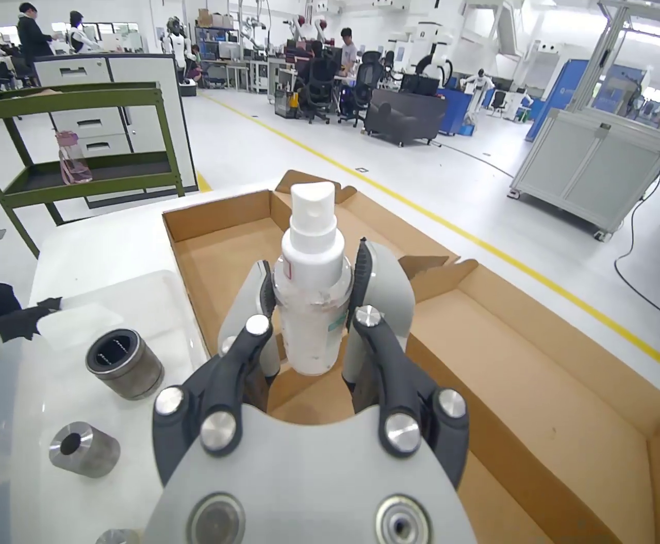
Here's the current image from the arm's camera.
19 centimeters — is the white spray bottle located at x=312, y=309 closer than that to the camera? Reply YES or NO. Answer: YES
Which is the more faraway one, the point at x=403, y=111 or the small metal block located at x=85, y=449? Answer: point at x=403, y=111
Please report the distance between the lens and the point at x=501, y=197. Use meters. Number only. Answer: 2.136
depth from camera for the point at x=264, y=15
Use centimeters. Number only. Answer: 487.3
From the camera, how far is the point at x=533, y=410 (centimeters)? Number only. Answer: 23.2
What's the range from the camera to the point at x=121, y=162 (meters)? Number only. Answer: 1.164
